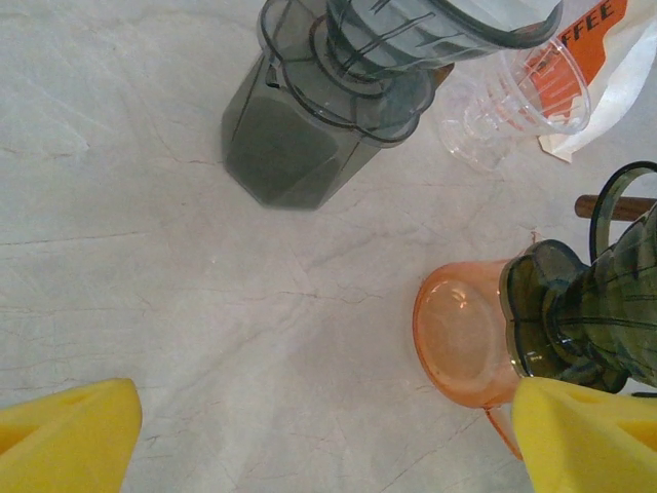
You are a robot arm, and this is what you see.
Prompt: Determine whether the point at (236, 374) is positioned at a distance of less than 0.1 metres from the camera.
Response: Nope

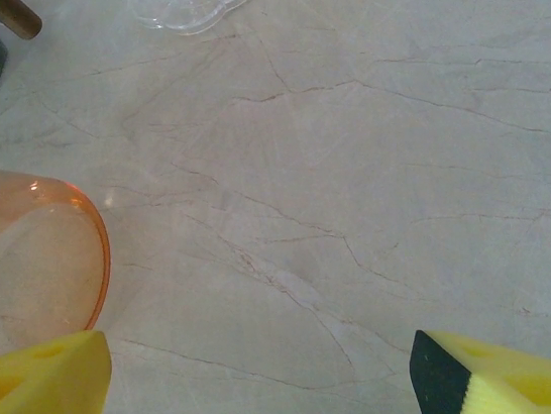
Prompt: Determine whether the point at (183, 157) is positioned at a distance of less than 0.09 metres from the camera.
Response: Nope

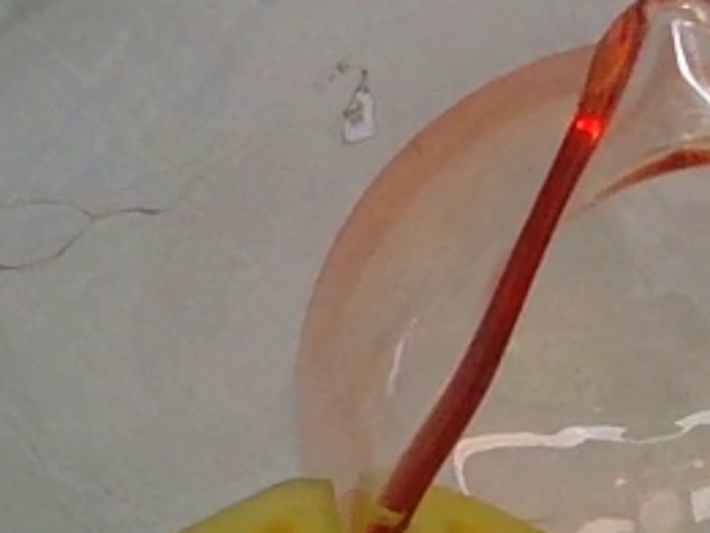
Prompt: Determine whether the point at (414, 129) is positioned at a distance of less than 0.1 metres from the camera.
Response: Nope

